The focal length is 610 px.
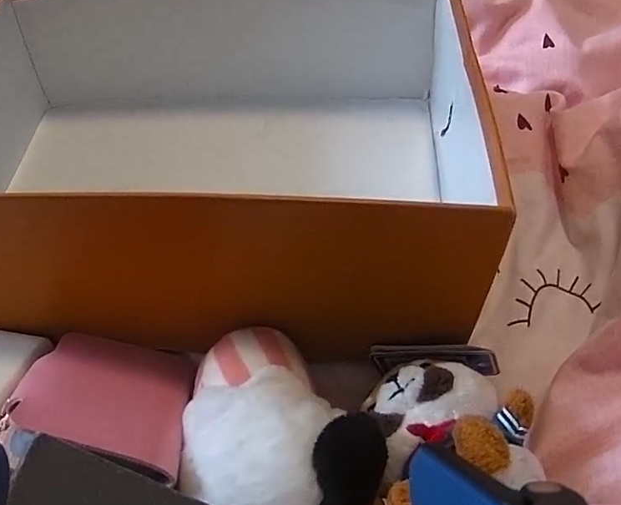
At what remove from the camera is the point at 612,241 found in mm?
317

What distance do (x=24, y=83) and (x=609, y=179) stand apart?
389 millimetres

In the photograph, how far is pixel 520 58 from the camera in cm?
43.4

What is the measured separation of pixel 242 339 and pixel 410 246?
8.7 cm

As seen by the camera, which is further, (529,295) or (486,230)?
(529,295)

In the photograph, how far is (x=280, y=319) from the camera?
0.900 ft

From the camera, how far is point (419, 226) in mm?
224

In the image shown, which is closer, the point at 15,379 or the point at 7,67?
the point at 15,379

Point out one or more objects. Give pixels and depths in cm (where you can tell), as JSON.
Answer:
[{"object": "pink pouch", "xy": [114, 412], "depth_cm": 25.1}, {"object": "small dog plush", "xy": [440, 404]}]

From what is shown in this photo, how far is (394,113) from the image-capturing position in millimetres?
416

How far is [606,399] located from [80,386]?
23.9cm

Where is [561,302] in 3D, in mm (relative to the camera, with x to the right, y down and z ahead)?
(142, 26, 331)

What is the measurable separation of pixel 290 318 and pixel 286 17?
20.2cm

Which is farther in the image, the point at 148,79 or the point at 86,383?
the point at 148,79

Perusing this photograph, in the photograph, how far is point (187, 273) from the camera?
0.254 meters

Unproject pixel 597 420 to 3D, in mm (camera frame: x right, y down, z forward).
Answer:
(134, 73, 259)

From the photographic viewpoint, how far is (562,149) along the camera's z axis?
369 mm

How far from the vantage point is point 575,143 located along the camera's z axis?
367mm
